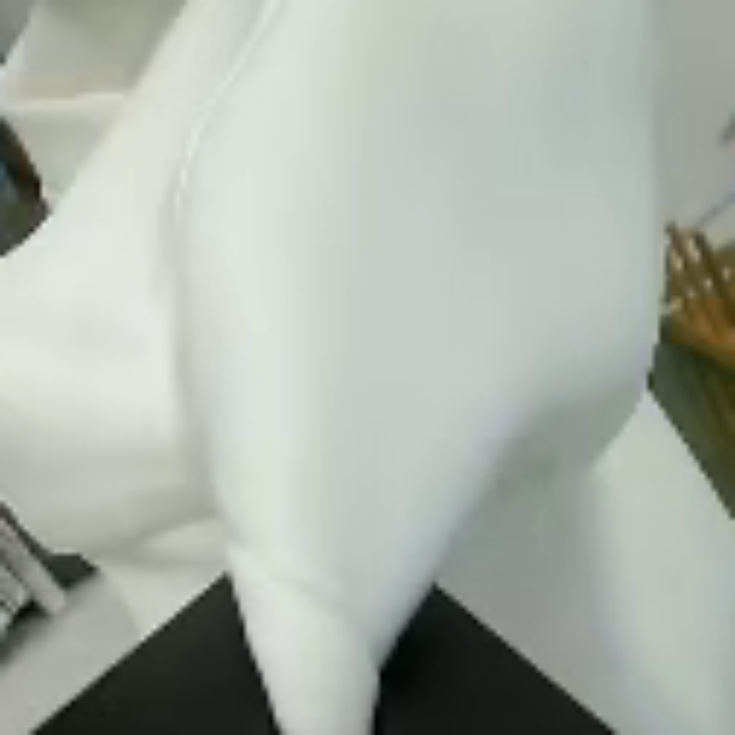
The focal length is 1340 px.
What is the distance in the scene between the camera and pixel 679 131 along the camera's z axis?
47.85 inches

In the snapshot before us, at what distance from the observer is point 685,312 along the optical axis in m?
1.131

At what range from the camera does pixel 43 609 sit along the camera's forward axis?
1175mm

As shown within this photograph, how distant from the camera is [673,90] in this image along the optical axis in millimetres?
1201

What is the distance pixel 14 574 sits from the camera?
1.139 metres
